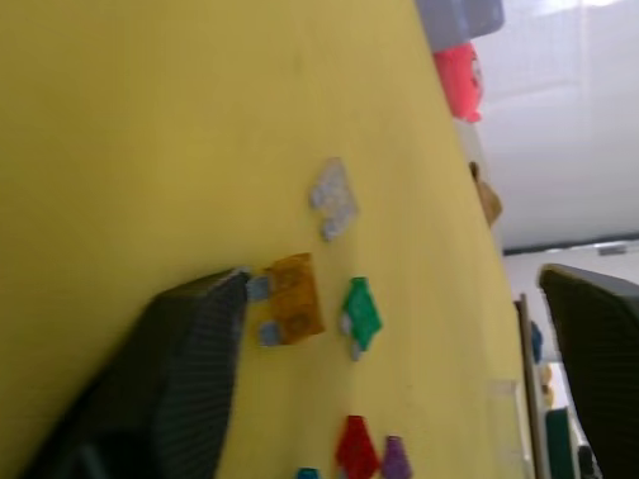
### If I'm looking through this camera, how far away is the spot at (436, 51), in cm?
39.4 cm.

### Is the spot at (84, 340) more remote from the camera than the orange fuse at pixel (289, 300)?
Nope.

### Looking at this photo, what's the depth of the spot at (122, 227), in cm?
7.5 cm.

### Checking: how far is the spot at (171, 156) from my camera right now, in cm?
8.8 cm.

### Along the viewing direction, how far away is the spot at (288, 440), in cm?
11.0 cm.

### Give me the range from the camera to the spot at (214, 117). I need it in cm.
10.3 cm.

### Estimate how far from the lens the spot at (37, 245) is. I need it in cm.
6.3 cm.

